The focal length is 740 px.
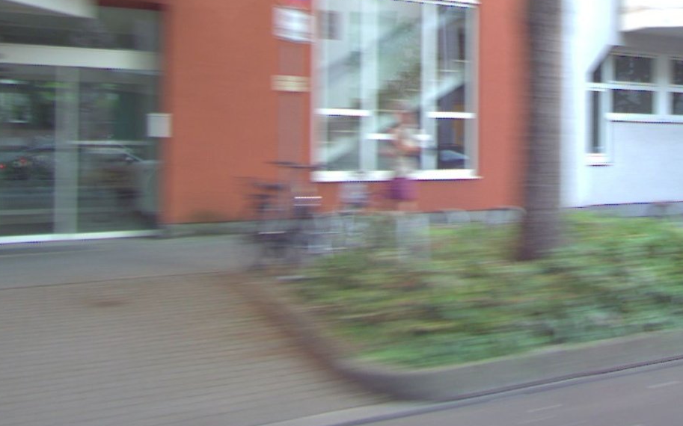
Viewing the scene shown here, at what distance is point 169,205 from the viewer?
10.7 metres

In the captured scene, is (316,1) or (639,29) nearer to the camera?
(316,1)

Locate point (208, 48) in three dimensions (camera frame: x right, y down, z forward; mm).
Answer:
(-1817, -2222, 10636)

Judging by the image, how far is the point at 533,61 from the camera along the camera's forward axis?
5.47 metres

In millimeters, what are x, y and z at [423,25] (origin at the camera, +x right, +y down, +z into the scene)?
(1306, -2910, 11717)

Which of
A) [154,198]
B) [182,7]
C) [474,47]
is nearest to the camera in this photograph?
[182,7]

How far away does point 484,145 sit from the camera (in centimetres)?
1224

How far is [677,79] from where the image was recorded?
1361cm

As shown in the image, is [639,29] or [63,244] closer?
[63,244]

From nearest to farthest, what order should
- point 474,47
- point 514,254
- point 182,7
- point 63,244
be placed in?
point 514,254 → point 63,244 → point 182,7 → point 474,47

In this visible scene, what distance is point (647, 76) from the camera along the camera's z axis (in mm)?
13522

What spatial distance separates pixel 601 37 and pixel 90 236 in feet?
28.7

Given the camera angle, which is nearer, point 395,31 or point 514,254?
point 514,254

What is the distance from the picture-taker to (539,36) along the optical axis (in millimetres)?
5420

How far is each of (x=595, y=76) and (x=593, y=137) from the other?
1149 mm

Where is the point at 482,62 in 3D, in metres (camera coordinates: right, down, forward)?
(2.35, -2.43, 12.07)

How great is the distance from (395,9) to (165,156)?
5153 mm

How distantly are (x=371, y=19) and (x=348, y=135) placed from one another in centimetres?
268

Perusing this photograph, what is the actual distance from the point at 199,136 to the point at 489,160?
15.3 feet

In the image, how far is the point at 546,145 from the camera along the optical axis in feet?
18.3

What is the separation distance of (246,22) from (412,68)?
12.8ft

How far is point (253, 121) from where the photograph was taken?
35.9 feet

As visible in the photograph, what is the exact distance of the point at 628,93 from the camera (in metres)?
14.2
